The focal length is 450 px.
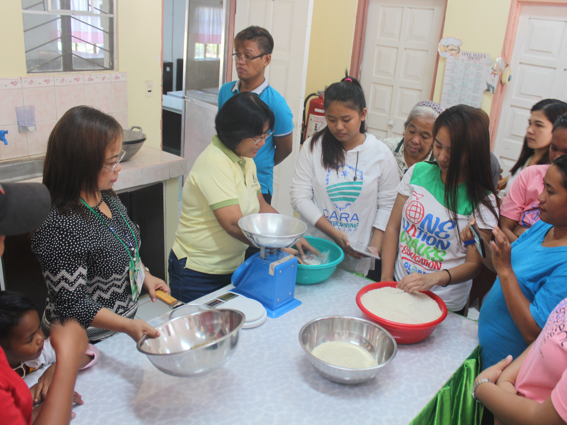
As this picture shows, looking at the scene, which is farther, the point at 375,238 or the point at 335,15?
the point at 335,15

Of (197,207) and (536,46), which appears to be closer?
(197,207)

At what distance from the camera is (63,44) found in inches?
123

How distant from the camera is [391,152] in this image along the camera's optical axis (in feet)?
7.02

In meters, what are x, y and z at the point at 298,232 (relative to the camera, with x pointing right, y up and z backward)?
(0.05, -0.07, -1.54)

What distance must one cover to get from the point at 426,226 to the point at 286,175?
2.41 meters

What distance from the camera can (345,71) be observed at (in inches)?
120

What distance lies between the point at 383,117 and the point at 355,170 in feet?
9.23

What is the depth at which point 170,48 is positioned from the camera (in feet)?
20.4

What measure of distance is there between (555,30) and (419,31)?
3.76ft

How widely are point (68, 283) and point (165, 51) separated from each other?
5483 mm

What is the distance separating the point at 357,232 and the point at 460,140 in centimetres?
68

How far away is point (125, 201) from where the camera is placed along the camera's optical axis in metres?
2.97

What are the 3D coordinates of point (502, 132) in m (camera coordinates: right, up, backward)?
(1.97, 0.72, -4.05)

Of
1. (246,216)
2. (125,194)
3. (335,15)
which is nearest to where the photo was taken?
(246,216)

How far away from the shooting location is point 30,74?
2.87 metres

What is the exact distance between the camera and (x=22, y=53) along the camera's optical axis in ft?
9.19

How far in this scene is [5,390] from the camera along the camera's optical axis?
822 mm

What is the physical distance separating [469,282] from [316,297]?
654 mm

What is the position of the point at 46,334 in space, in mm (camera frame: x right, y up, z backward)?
(-867, -447, -1660)

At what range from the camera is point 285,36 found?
12.2 feet

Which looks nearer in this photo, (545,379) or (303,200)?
(545,379)

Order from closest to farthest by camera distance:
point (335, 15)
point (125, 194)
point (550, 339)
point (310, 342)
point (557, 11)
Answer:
point (550, 339) < point (310, 342) < point (125, 194) < point (557, 11) < point (335, 15)
